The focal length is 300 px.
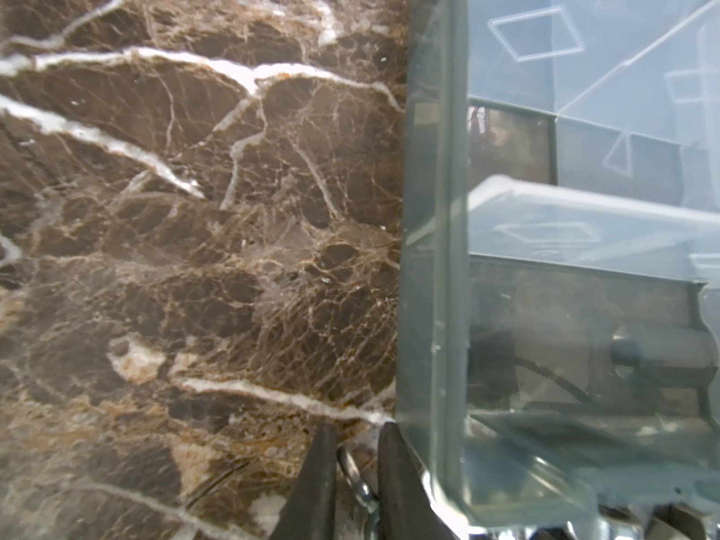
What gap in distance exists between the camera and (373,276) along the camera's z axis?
11.6 centimetres

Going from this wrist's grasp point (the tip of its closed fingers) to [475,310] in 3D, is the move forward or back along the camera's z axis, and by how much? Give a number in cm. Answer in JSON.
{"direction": "forward", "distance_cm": 2.7}

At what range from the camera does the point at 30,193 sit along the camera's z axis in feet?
0.318

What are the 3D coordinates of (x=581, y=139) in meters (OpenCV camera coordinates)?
(0.102, -0.056, 0.141)

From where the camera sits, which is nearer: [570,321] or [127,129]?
[127,129]

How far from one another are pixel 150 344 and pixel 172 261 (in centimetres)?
2.7

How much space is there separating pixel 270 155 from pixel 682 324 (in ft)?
0.626

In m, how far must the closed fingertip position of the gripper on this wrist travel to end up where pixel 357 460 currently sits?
0.017

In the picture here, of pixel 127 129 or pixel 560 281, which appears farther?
pixel 560 281

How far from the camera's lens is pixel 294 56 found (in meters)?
0.121

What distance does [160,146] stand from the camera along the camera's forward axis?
107 mm

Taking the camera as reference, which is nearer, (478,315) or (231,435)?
(231,435)

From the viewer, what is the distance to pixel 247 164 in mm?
112

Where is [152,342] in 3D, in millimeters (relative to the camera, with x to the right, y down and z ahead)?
(-68, 22, 99)

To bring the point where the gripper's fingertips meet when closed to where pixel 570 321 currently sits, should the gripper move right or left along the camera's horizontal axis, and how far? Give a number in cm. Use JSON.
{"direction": "right", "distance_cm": 9.0}

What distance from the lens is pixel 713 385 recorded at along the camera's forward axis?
0.137 m

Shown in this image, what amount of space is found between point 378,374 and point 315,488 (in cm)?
4.8

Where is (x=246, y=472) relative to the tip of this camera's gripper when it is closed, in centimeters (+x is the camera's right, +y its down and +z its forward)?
(-3.5, 1.2, 0.5)

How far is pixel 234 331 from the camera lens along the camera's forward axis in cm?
10.4

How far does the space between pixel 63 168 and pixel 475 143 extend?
0.503 ft

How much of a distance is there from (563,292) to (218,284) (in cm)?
13.7

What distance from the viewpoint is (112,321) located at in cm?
9.7

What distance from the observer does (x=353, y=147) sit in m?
0.121

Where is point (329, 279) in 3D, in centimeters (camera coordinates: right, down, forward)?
(-1.2, 0.3, 11.3)

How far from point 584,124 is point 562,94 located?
0.055ft
